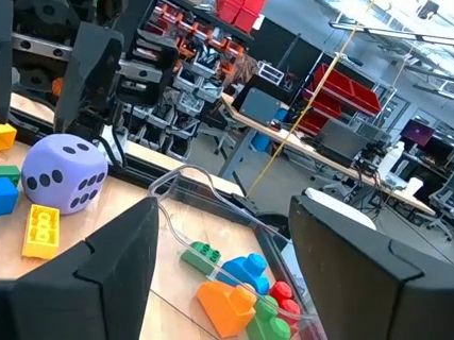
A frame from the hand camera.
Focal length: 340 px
Can you tell me if the yellow brick at (41, 230) is too wide for a gripper that opens to 80 millimeters?
Answer:
Nope.
Which vertical direction in the frame gets the yellow brick at (41, 230) over to the purple die?
Answer:
Up.
